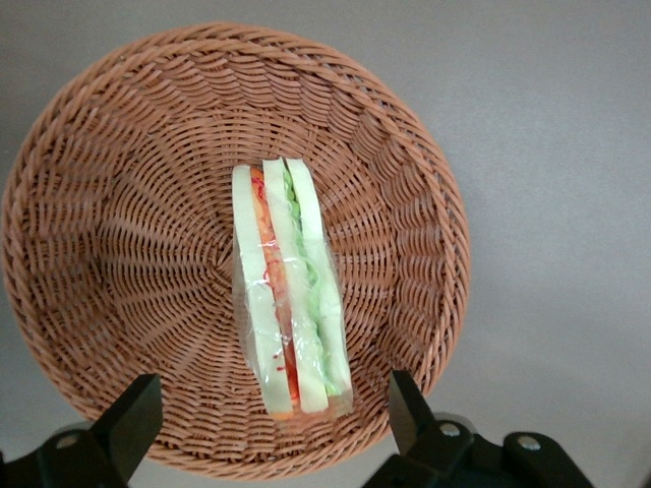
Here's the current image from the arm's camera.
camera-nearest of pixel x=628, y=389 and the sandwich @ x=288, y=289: The sandwich @ x=288, y=289
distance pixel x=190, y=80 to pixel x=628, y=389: 0.398 m
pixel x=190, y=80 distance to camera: 0.237 m
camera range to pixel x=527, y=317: 0.305 m
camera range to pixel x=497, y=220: 0.288 m
